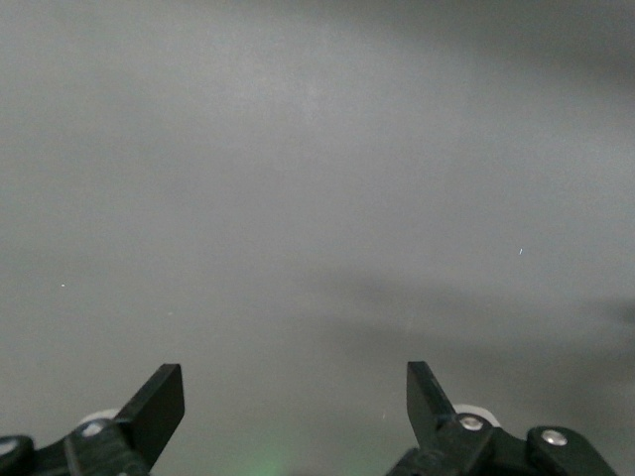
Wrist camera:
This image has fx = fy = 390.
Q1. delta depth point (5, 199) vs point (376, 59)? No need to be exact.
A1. Roughly 81 millimetres farther from the camera.

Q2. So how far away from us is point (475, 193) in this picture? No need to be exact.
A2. Close to 552 millimetres.

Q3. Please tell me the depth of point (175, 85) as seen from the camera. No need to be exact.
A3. Around 557 millimetres.

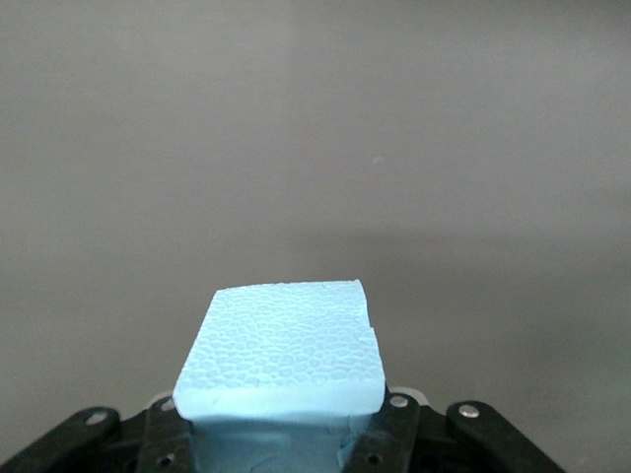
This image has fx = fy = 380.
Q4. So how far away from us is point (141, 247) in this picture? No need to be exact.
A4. Close to 574 millimetres.

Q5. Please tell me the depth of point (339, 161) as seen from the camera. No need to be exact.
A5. Around 553 millimetres.

